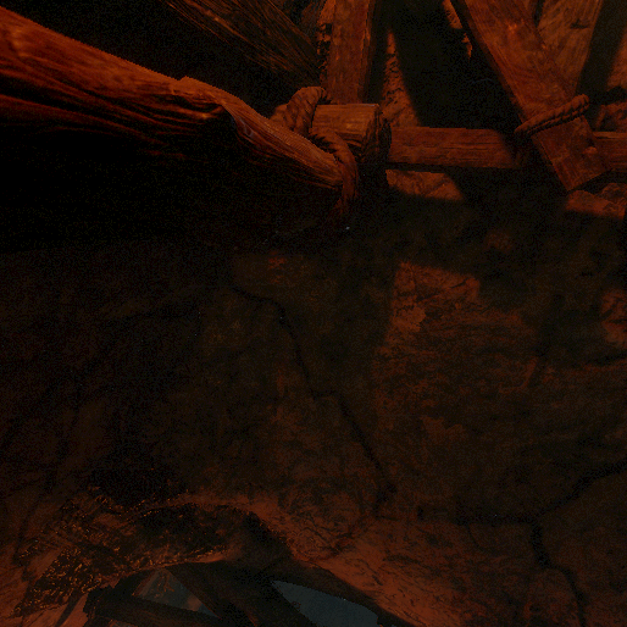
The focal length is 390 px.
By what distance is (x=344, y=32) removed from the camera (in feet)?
7.09

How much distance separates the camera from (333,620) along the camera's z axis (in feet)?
27.5

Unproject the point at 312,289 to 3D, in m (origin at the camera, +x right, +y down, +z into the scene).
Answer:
(-0.01, -0.15, 2.69)

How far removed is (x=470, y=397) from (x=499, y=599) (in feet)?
6.06

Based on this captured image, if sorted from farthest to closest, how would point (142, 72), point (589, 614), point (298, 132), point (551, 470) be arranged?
point (589, 614) → point (551, 470) → point (298, 132) → point (142, 72)

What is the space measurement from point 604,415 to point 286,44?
277 cm

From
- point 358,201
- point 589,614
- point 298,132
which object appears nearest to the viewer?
point 298,132

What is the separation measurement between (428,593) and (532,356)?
84.4 inches

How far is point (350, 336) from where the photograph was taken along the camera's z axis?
9.26 feet

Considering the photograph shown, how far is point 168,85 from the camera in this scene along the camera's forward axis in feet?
2.64

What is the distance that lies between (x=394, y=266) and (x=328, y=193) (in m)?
1.12

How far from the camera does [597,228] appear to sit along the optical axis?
2222mm

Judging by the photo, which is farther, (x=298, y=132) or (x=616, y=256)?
(x=616, y=256)

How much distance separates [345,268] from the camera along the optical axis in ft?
8.79

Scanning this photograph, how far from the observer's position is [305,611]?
322 inches

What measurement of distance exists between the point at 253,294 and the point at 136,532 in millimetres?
2455

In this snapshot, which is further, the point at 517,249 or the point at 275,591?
the point at 275,591

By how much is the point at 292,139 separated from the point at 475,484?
2.67 metres

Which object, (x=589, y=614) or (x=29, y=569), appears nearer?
(x=29, y=569)

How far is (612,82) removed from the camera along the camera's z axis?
2.18m

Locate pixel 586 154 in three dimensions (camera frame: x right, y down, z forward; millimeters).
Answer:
(1133, -653, 1710)

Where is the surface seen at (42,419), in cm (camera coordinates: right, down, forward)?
(-143, 56, 199)

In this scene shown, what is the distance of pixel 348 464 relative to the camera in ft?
10.4
